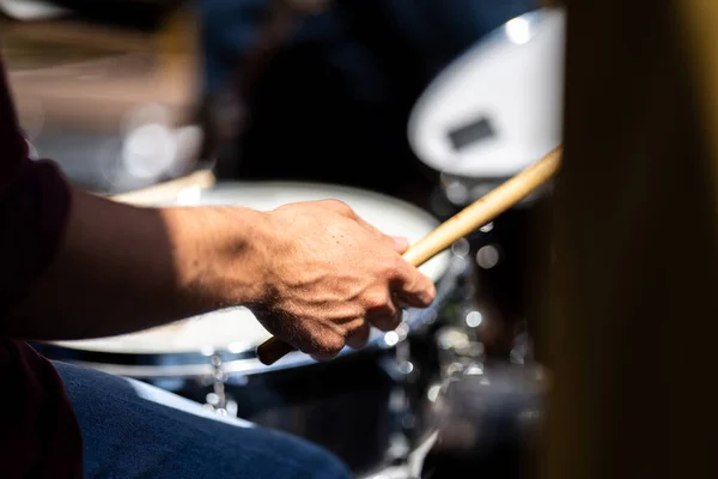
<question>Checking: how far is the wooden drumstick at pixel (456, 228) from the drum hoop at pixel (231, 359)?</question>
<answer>Looks like 22.5 cm.</answer>
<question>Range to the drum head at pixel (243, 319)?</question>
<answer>It's about 111.0 cm away.</answer>
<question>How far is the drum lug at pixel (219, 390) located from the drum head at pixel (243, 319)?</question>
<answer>I get 12.7 cm.</answer>
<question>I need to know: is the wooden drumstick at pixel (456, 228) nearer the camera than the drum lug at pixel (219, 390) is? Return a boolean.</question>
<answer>True</answer>
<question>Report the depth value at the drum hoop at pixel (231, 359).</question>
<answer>It's roughly 97.9 cm from the lens.</answer>
